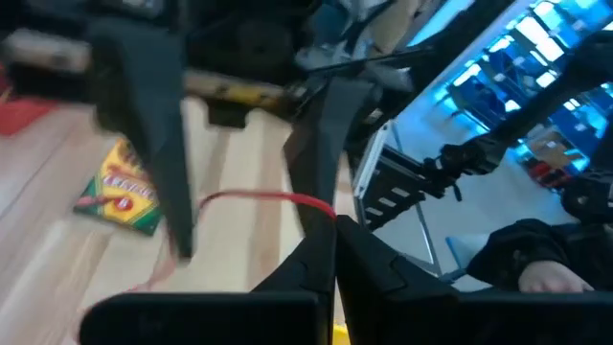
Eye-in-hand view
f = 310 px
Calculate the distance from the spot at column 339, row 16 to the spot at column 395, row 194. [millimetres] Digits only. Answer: 1573
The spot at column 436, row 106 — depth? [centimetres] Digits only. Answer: 439
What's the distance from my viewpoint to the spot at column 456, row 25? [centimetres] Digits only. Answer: 45
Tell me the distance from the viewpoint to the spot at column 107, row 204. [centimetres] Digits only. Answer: 29
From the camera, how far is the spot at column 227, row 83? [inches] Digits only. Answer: 6
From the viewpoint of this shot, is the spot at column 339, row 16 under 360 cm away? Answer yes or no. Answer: Yes.
